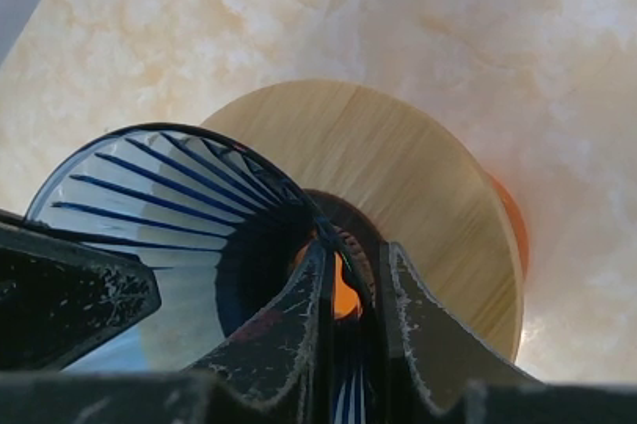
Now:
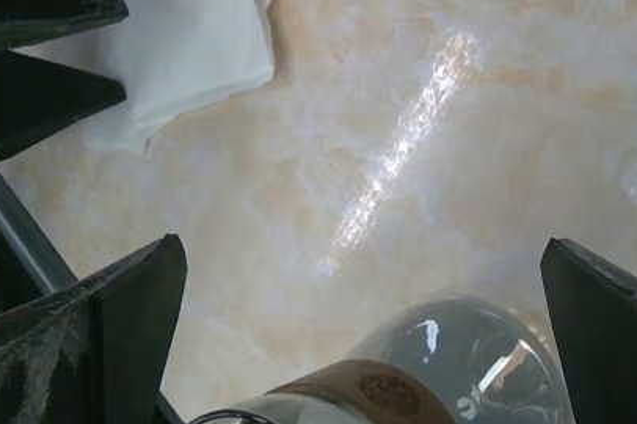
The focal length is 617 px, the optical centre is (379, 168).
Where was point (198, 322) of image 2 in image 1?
out of view
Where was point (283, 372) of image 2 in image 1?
out of view
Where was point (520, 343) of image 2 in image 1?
out of view
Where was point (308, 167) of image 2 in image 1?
out of view
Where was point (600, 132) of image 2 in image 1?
out of view
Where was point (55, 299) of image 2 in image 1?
on the gripper
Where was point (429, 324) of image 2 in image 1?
out of view
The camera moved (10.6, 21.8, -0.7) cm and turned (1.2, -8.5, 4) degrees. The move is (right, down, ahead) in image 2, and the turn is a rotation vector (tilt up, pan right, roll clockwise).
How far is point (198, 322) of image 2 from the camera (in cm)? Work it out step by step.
In image 1: out of view, so can't triangulate
Estimated depth: about 33.3 cm
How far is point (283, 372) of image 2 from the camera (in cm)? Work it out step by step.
In image 1: out of view, so can't triangulate
Estimated depth: about 30.3 cm
